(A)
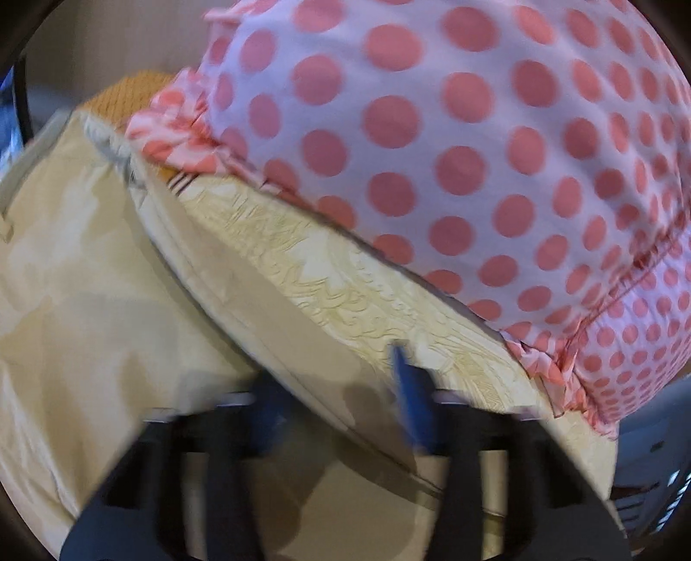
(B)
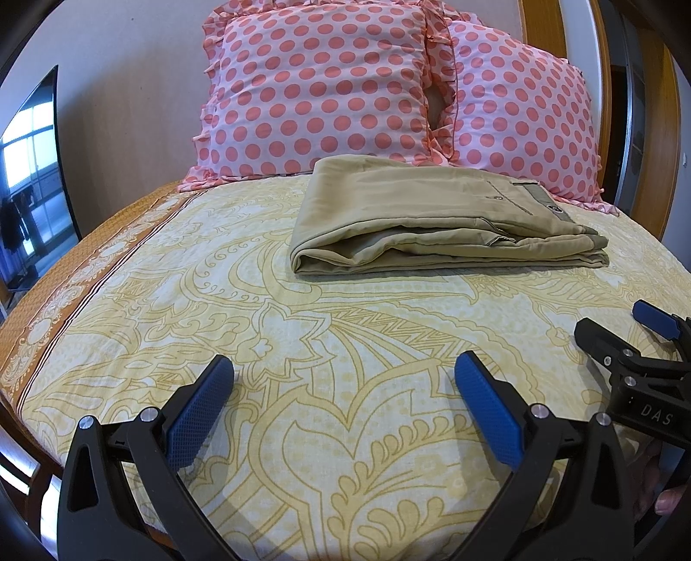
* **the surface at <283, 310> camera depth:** 15.4 centimetres
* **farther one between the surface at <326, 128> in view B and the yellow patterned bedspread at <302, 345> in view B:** The surface at <326, 128> in view B
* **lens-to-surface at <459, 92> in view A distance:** 9.7 centimetres
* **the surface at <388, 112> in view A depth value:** 11.1 centimetres
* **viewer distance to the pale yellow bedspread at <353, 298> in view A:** 15.4 centimetres
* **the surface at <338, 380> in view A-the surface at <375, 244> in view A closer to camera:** The surface at <338, 380> in view A
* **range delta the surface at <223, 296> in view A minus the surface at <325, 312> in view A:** -3.3 centimetres
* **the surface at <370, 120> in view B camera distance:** 38.6 centimetres
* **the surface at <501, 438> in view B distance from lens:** 6.2 centimetres
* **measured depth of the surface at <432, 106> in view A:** 10.5 centimetres
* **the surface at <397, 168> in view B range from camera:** 31.7 centimetres
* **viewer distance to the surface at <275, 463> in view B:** 8.2 centimetres
